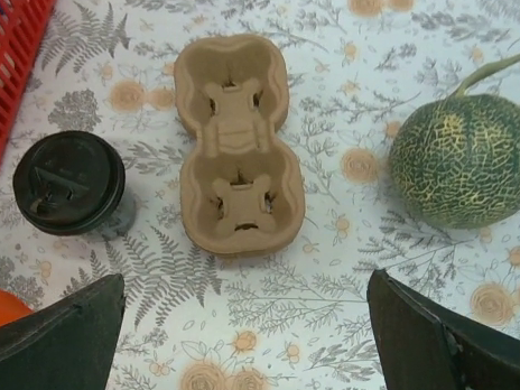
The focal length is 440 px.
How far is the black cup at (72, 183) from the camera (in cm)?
34.5
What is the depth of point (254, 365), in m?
0.404
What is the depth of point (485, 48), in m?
0.481
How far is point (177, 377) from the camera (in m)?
0.404
